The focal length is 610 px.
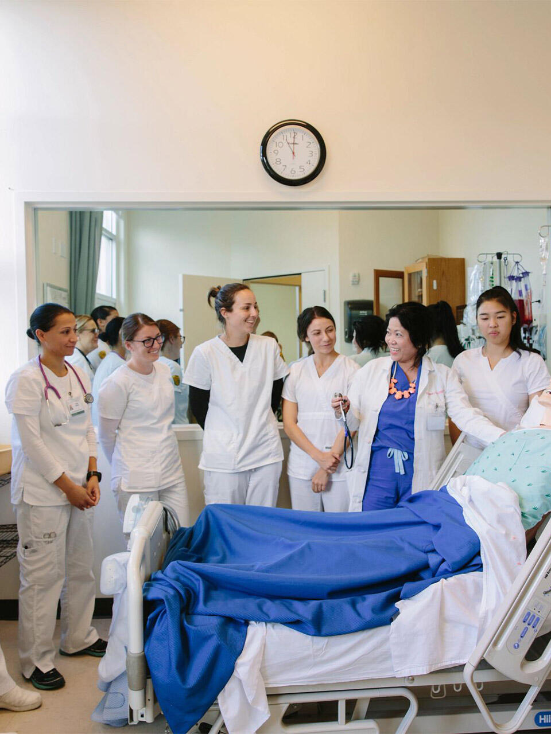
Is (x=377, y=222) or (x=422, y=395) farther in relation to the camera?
(x=377, y=222)

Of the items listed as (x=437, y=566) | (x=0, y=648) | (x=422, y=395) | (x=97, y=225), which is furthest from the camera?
(x=97, y=225)

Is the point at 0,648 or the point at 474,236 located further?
the point at 474,236

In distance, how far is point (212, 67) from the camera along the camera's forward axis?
295cm

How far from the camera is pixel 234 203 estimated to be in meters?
3.00

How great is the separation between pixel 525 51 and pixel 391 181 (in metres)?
0.91

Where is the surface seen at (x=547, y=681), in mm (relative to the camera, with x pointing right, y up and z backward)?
(908, -1049, -2033)

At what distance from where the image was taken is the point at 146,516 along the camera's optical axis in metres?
1.93

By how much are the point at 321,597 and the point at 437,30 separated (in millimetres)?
2696

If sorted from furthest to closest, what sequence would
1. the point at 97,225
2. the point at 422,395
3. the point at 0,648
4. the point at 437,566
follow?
the point at 97,225
the point at 422,395
the point at 0,648
the point at 437,566

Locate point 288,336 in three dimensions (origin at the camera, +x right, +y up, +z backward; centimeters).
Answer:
(7, 16, -317)

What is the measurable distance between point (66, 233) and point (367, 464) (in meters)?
1.87

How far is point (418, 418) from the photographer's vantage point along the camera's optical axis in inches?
103

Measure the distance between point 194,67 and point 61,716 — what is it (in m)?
2.84

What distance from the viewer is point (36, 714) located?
88.0 inches

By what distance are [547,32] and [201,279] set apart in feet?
6.90

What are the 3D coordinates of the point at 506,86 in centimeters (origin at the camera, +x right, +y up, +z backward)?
(114, 138, -301)

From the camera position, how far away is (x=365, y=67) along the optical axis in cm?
298

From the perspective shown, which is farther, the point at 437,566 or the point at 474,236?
the point at 474,236

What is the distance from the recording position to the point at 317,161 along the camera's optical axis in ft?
9.76

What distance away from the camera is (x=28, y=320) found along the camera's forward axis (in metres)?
2.98

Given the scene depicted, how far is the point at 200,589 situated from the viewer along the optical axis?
1.73m

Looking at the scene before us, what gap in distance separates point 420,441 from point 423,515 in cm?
58
